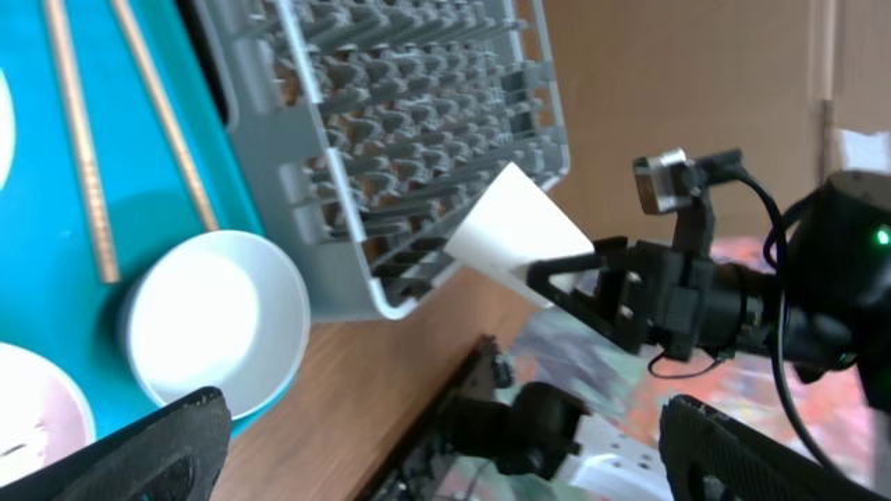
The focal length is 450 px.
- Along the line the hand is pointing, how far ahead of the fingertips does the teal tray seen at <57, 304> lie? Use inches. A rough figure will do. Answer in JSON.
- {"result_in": 6}
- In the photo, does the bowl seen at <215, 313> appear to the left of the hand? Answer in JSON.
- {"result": true}
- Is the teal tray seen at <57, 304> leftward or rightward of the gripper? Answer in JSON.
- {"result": "left"}
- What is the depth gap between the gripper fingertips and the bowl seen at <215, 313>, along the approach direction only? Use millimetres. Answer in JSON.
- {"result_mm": 198}
